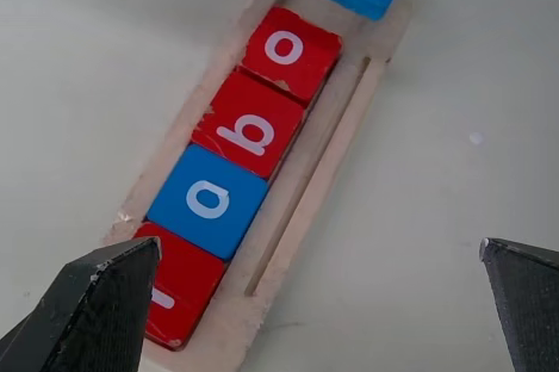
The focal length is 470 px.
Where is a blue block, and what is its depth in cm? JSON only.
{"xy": [209, 200], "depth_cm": 15.6}
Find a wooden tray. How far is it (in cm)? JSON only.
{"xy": [211, 360], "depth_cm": 14.9}
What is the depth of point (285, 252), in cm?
15.9
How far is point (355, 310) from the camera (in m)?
0.161
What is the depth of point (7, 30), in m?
0.171
